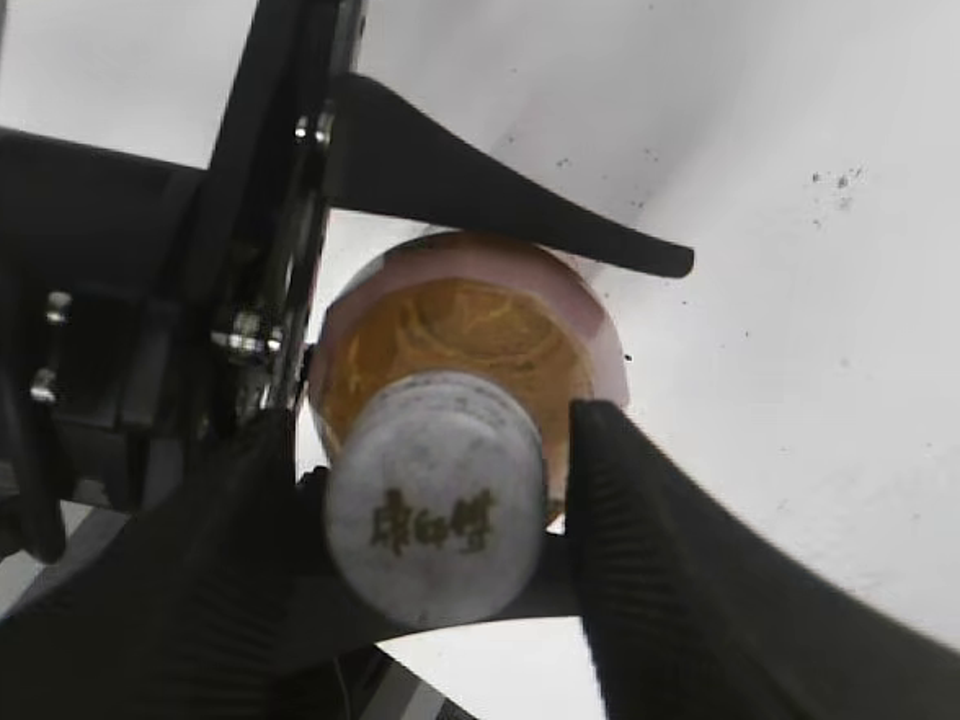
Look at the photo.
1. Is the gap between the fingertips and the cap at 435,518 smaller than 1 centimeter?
No.
